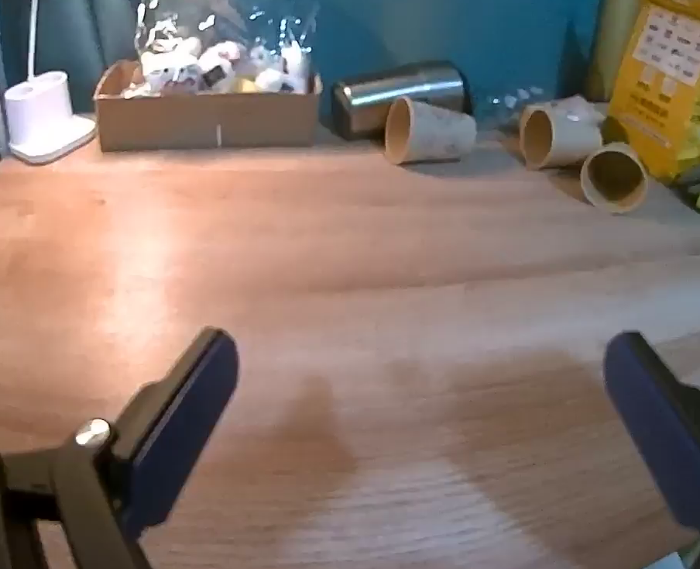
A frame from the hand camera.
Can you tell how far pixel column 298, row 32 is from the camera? 0.522 m
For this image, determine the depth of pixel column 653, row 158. 0.517 m
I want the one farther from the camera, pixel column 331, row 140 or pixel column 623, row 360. Pixel column 331, row 140
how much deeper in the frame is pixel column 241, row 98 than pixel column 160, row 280 0.127 m
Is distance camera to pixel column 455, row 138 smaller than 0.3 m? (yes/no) No
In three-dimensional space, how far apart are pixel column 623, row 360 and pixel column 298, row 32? 0.549 m
